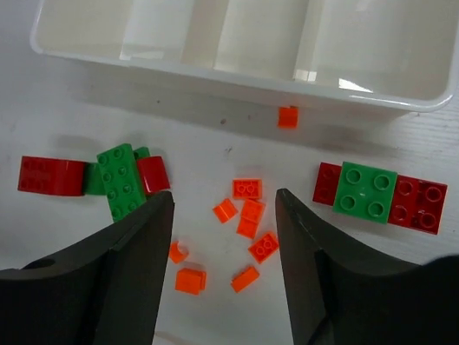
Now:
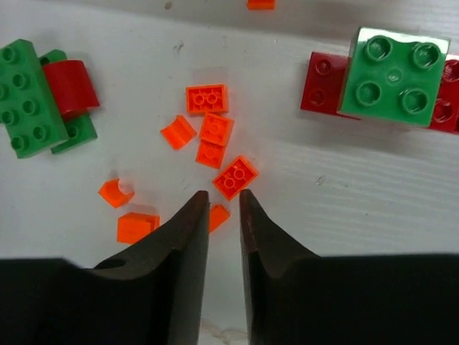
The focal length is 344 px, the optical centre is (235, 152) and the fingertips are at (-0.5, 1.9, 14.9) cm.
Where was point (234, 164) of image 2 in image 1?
[264, 237]
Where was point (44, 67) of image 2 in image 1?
[137, 161]
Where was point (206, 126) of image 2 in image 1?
[246, 208]
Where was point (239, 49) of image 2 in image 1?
[271, 154]
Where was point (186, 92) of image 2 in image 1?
[232, 182]
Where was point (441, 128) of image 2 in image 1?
[401, 224]
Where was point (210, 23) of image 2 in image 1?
[252, 134]
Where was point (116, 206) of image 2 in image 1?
[176, 262]
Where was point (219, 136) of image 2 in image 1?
[255, 215]
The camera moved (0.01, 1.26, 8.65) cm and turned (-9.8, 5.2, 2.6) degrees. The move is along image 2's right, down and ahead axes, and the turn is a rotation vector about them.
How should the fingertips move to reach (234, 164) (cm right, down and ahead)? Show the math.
Same point in image 1: (264, 237)
Lens distortion: small, but the shift is too small to rely on once the turn is undone
Depth by eye ≈ 20.8 cm
Right of the camera = (x - centre x) * depth / focal length = (234 - 235) * 20.8 / 344 = -0.1 cm
Down from the camera = (y - centre y) * depth / focal length = (164 - 152) * 20.8 / 344 = 0.7 cm
Offset = (right, down, depth) - fingertips = (-0.1, 0.7, 20.8) - (-0.5, 1.9, 14.9) = (0.4, -1.2, 5.9) cm
Would closing now pinch that exact spot? no
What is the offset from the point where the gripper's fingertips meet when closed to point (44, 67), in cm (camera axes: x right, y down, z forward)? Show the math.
Same point in image 1: (137, 161)
Lens distortion: small
Without the rotation = (137, 161) rotated by (9.8, -5.2, -2.6) degrees = (100, 107)
Shift in x = 100 - 44 = 56 px
Pixels from centre = 100 - 235 = -135 px
Depth = (focal length * move right - pixels from centre * move ahead) / shift = (344 * 0.01 - (-135) * 8.65) / 56 = (3.44 - (-1167.75)) / 56 = 1171.19 / 56 = 20.9 cm
Right of the camera ≈ -11.8 cm
Down from the camera ≈ -5.3 cm
Offset = (right, down, depth) - fingertips = (-11.8, -5.3, 20.9) - (-0.5, 1.9, 14.9) = (-11.3, -7.2, 6.0) cm
Would closing now pinch that exact spot? no
